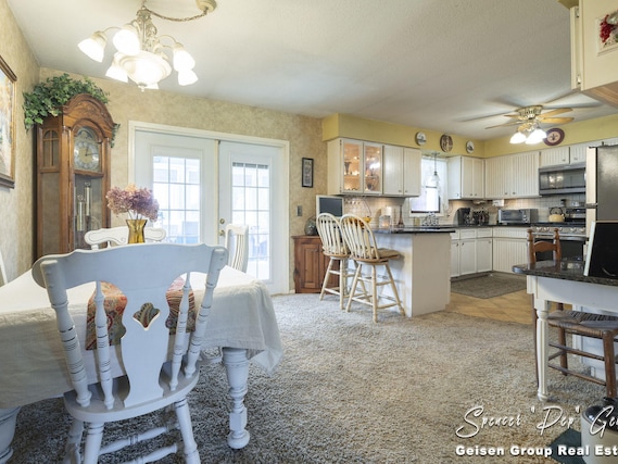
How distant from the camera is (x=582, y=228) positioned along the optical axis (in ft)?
15.8

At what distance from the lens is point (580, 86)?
5.56 feet

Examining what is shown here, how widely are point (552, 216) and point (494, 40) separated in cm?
373

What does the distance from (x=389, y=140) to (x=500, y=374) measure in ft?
12.2

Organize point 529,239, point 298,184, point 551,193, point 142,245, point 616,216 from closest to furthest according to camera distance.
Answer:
point 142,245 < point 529,239 < point 616,216 < point 298,184 < point 551,193

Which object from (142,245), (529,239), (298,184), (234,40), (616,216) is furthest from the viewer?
(298,184)

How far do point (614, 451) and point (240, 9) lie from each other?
9.67ft

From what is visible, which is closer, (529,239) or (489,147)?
(529,239)

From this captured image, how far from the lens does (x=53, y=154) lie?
2823 mm

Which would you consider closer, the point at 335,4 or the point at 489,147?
the point at 335,4

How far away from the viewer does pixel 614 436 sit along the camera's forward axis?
121 centimetres

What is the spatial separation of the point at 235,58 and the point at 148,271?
8.56 ft

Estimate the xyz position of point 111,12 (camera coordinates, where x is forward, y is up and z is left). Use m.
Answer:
(2.26, 1.51, 1.37)

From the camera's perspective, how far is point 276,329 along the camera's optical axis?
4.50 ft

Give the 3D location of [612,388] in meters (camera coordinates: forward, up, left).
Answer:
(1.58, -0.73, -1.41)

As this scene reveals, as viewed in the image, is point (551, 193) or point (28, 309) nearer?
point (28, 309)

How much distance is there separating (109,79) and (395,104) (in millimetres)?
3268

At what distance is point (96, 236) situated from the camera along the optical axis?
2373mm

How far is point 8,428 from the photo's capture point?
986 millimetres

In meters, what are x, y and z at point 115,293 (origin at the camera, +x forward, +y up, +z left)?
(1.12, -0.21, 0.67)

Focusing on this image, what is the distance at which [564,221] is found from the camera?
5.29m

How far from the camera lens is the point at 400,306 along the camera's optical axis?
136 inches

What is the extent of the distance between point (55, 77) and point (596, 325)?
13.6ft
